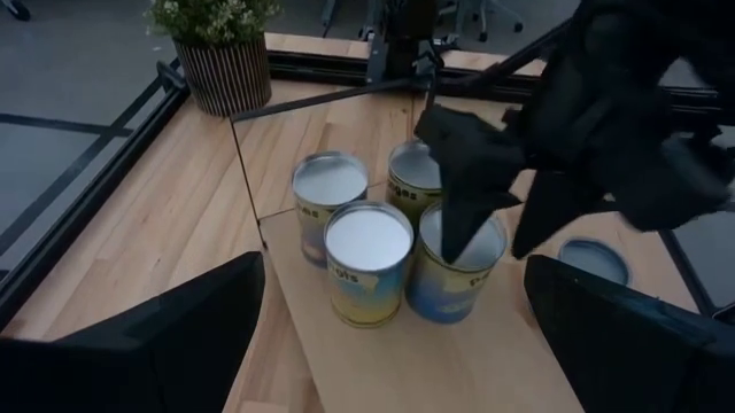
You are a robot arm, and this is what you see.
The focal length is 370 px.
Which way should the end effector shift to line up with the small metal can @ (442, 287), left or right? Right.
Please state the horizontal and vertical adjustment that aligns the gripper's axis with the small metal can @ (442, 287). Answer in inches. Right 1.8 in, then down 4.0 in.
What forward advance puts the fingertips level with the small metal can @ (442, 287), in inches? About 6.2 in.
